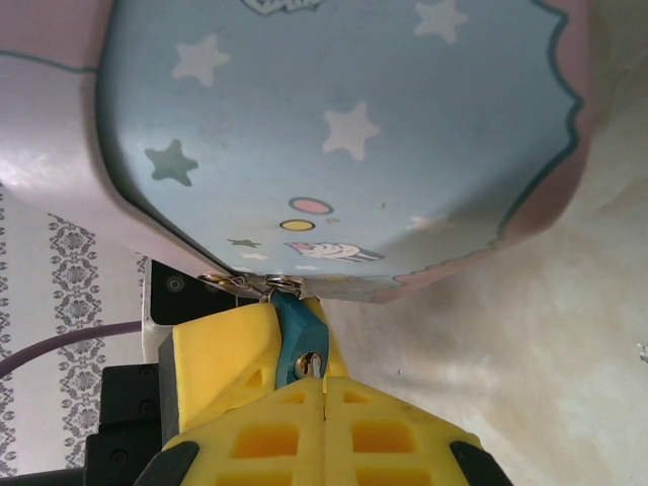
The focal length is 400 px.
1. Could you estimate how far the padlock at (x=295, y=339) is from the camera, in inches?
4.1 inches
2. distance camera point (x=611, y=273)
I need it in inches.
4.7 inches
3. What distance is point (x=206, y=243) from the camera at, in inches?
3.4 inches
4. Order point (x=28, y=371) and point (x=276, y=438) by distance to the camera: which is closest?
Point (x=276, y=438)
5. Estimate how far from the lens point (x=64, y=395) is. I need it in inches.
25.1 inches
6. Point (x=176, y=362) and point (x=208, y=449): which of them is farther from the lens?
Point (x=176, y=362)
